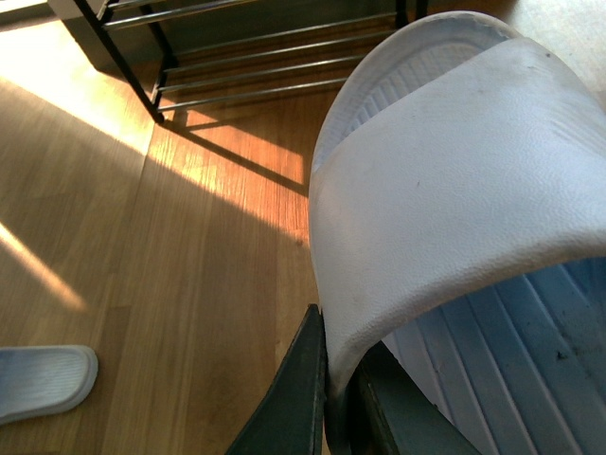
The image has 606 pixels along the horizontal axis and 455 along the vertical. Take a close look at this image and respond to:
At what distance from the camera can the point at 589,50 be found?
681 millimetres

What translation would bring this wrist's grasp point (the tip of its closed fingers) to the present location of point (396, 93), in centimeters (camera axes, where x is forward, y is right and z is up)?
(1.8, 2.1, 6.6)

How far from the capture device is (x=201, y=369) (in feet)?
1.667

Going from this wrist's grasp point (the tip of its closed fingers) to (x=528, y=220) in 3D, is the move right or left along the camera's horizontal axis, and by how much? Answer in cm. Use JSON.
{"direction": "right", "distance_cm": 2.7}

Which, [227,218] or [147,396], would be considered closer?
[147,396]

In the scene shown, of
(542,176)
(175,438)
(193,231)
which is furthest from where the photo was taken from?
(193,231)

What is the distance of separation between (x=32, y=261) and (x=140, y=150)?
27.4 centimetres

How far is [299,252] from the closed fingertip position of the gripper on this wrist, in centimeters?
47.2

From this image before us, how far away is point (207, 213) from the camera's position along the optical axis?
63.6cm

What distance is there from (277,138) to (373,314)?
25.83 inches

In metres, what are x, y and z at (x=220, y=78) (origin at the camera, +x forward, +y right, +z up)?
(0.809, -0.179, 0.331)

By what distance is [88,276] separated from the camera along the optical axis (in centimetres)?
61.2

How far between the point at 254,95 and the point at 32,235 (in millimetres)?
485

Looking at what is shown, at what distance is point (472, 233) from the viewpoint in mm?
61

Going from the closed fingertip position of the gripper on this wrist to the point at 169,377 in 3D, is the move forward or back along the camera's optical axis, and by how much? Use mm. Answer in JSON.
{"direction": "forward", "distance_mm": 409}

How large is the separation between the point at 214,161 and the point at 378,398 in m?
0.671

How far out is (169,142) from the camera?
73.5 cm

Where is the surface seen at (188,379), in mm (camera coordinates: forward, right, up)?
(505, -154, -199)

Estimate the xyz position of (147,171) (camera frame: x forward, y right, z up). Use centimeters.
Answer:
(70.7, -29.3, 11.4)

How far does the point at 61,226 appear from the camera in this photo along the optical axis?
0.676m

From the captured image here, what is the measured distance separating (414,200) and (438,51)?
2.68 inches

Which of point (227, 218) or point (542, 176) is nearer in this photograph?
point (542, 176)

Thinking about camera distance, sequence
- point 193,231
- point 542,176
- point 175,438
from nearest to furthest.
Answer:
1. point 542,176
2. point 175,438
3. point 193,231

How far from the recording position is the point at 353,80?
0.124 metres

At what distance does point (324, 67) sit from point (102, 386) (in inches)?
26.76

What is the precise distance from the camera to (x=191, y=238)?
61.6 cm

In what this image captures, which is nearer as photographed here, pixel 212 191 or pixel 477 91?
pixel 477 91
